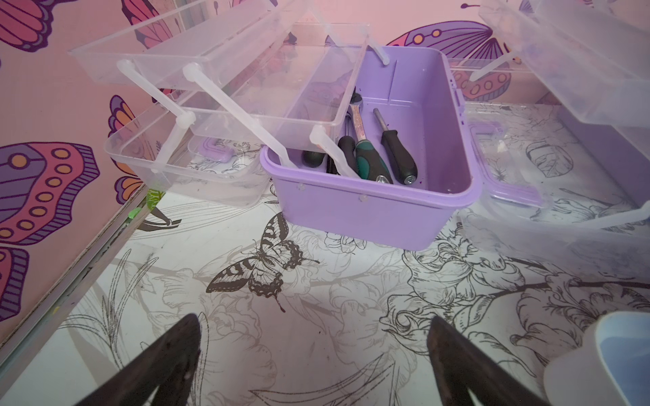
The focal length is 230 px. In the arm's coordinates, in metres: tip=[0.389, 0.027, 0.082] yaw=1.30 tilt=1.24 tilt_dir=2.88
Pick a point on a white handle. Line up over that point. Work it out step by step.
White handle: pixel (193, 72)
Going straight down, the gripper lands at: (318, 367)
Offset right in the picture ~ -0.074 m
Offset up in the picture ~ 0.126 m
Picture right, in the arm's axes = (cos(yaw), sin(yaw)) = (cos(1.30), sin(1.30)) = (0.267, 0.964)
Picture up, in the arm's axes = (-sin(yaw), cos(yaw)) = (-0.964, 0.267)
Move = offset right * picture right + offset up * picture up = -0.074 * (0.267, 0.964) + 0.126 * (-0.964, 0.267) = (-0.141, -0.038) m
New position = tip + move = (0.389, 0.027) + (-0.141, -0.038) = (0.248, -0.011) m
Distance to move = sqrt((-0.141)**2 + (-0.038)**2) = 0.146 m
Lined up before the move (within 0.02 m)? 0.146 >= 0.02, so no
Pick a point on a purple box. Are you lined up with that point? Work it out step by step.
Purple box: pixel (396, 215)
Going straight down, the gripper lands at: (318, 367)
Offset right in the picture ~ 0.060 m
Offset up in the picture ~ 0.079 m
Picture right, in the arm's axes = (cos(yaw), sin(yaw)) = (cos(1.30), sin(1.30)) = (0.267, 0.964)
Picture up, in the arm's axes = (-sin(yaw), cos(yaw)) = (-0.964, 0.267)
Move = offset right * picture right + offset up * picture up = 0.060 * (0.267, 0.964) + 0.079 * (-0.964, 0.267) = (-0.060, 0.079) m
New position = tip + move = (0.389, 0.027) + (-0.060, 0.079) = (0.329, 0.106) m
Distance to move = sqrt((-0.060)**2 + 0.079**2) = 0.099 m
Lined up (within 0.02 m)? 0.099 >= 0.02, so no
